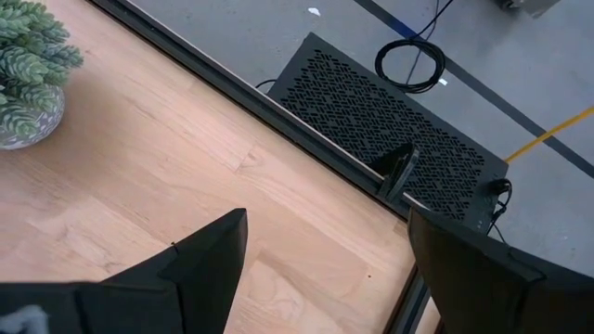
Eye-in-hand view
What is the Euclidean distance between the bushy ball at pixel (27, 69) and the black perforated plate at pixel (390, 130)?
about 64.2 centimeters
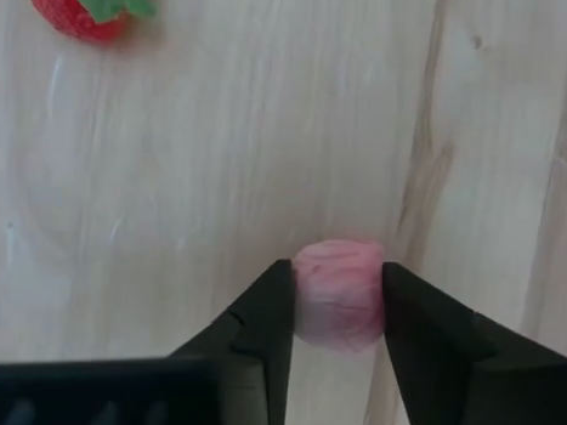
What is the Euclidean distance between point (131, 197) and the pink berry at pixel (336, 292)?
about 6.6 centimeters
